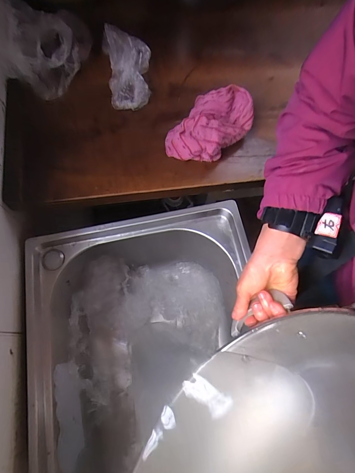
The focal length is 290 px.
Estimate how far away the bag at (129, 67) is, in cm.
51.4
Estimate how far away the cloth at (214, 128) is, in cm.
49.1
